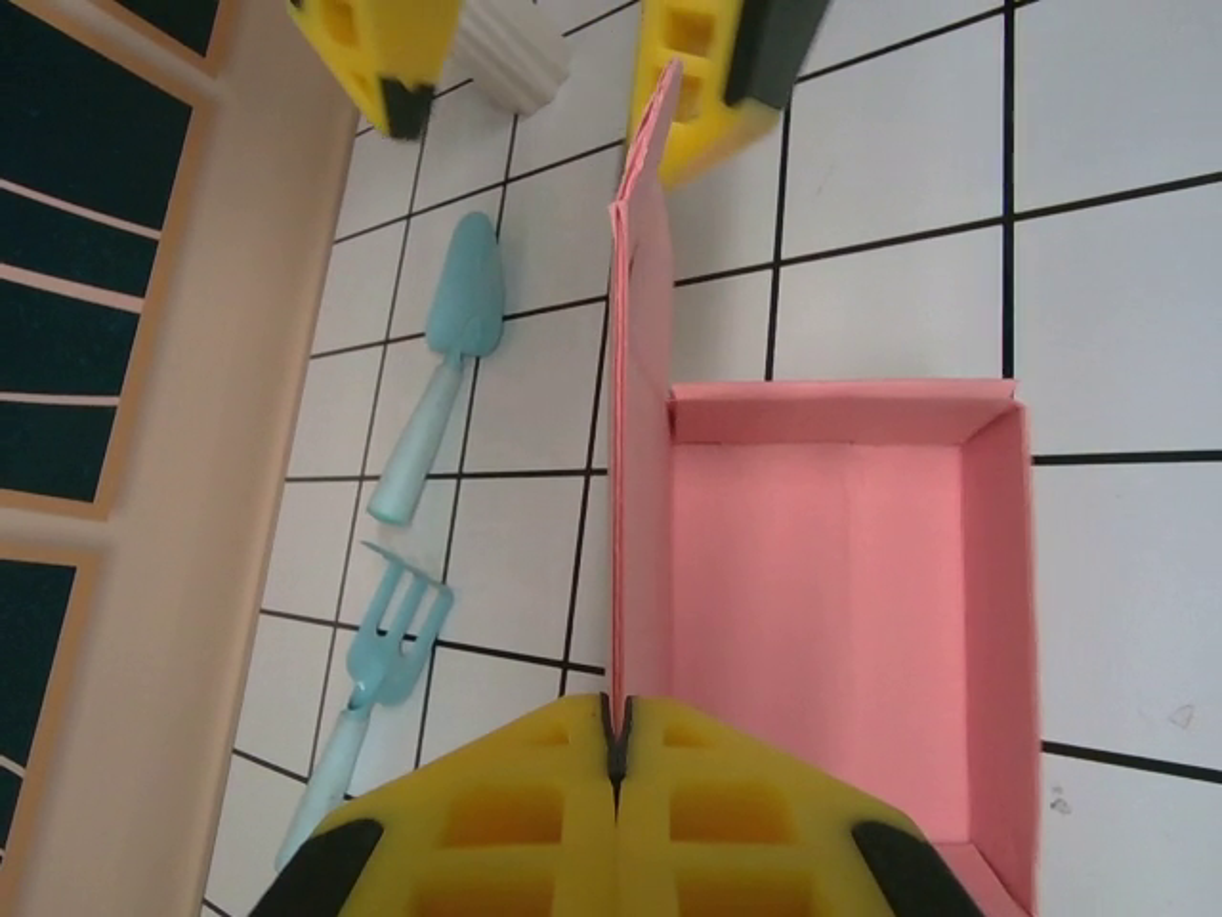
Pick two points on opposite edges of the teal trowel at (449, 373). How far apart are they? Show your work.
Physical size: about 18.8 cm
Edges: (402, 524), (494, 230)
Size in the image = sqrt((494 - 402)^2 + (524 - 230)^2) = 308 px
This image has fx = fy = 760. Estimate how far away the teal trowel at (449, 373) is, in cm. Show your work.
Depth = focal length * physical size / size in the image = 760 * 18.8 / 308 = 46.4 cm
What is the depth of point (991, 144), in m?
0.310
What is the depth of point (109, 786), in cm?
51.3
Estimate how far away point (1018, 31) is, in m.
0.314
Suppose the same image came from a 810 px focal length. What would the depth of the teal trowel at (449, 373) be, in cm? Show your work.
Depth = focal length * physical size / size in the image = 810 * 18.8 / 308 = 49.4 cm
